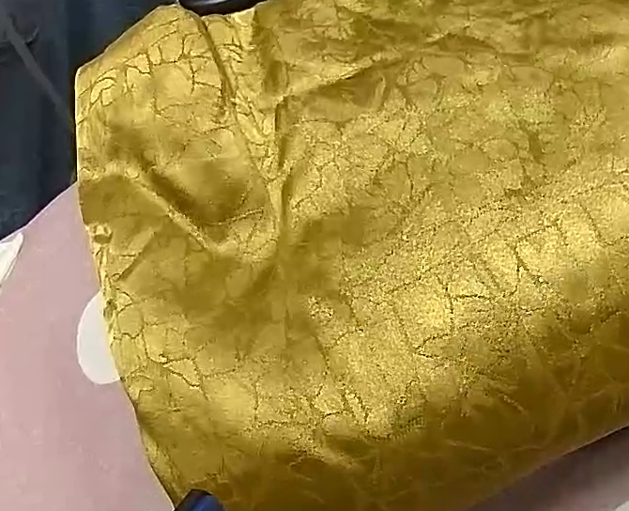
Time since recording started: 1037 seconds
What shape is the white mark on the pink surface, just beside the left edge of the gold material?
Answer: Rounded, like a partly covered dot
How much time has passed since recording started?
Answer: 1037 seconds
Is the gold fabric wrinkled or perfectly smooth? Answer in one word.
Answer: Wrinkled
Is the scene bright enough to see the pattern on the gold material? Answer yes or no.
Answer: Yes
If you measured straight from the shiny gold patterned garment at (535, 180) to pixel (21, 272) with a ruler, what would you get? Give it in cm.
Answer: 45.7 centimetres.
